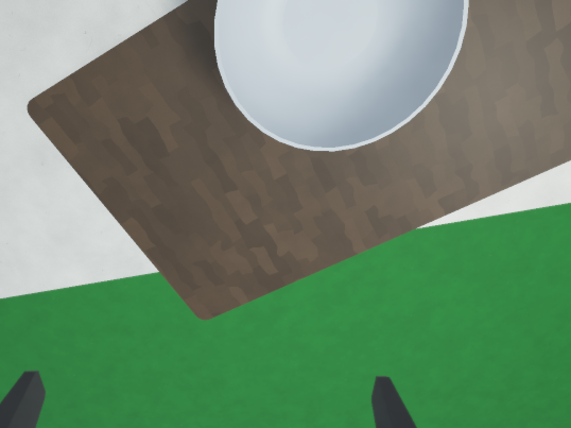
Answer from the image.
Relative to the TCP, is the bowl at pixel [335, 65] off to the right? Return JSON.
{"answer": true}
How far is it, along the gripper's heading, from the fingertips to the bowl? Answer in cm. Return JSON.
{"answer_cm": 32.9}
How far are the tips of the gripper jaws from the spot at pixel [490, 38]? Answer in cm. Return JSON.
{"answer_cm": 38.9}
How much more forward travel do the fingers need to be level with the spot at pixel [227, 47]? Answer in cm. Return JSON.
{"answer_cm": 29.7}
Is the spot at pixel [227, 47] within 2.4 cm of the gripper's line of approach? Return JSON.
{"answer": true}
